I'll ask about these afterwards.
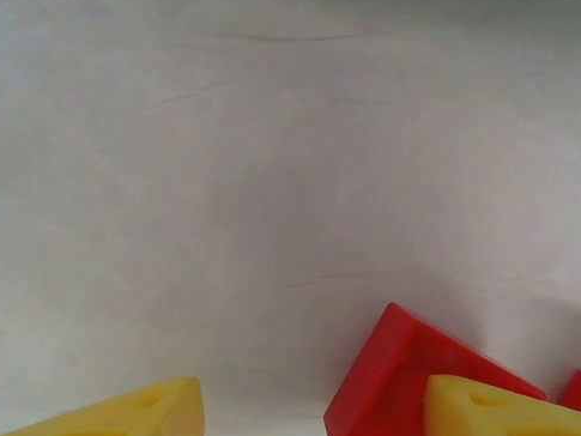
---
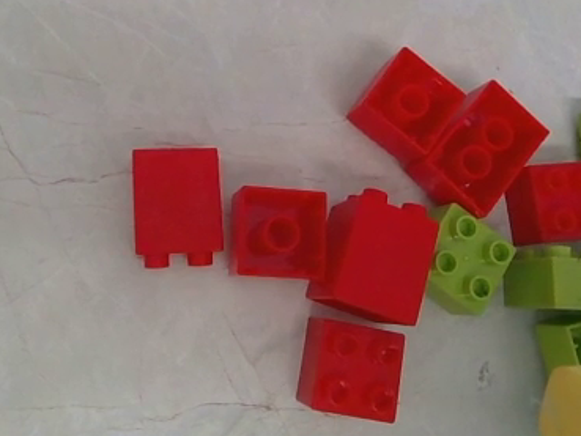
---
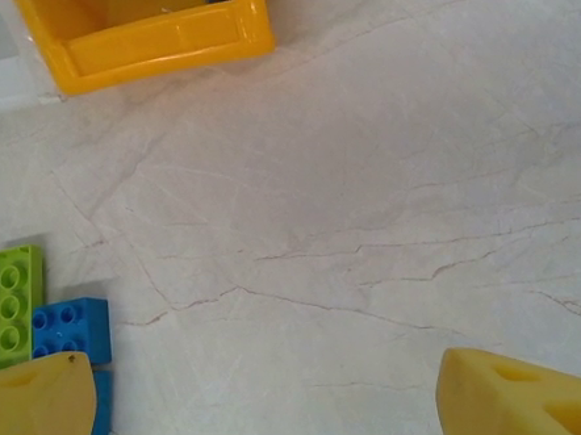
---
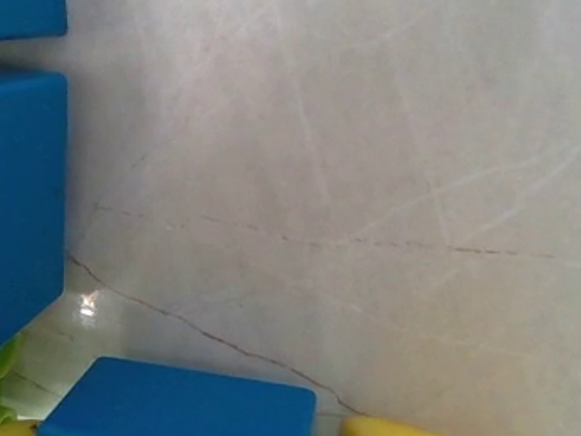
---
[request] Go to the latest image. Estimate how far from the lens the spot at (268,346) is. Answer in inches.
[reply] 3.7in
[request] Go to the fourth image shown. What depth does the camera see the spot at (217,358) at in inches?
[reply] 3.7in
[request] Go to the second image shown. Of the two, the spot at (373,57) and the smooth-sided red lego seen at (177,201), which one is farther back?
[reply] the spot at (373,57)
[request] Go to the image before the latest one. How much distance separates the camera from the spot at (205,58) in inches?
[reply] 9.9in
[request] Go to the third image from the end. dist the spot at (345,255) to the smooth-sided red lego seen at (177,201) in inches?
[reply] 2.5in
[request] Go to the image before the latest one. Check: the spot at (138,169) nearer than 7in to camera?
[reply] no
